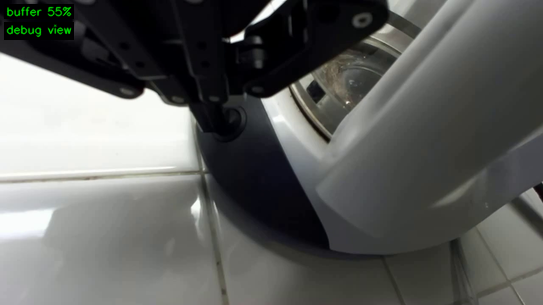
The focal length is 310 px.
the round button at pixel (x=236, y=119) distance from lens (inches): 7.2
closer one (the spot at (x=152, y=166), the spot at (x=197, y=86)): spot at (x=197, y=86)
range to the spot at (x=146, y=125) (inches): 7.9
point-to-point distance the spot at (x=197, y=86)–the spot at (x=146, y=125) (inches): 3.7
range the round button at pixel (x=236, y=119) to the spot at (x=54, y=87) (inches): 4.5
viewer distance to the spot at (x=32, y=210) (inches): 5.8
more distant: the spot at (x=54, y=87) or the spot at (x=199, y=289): spot at (x=54, y=87)
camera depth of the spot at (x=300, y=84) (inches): 7.3
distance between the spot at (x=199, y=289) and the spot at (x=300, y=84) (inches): 4.9
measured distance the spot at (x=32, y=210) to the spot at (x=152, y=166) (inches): 2.4
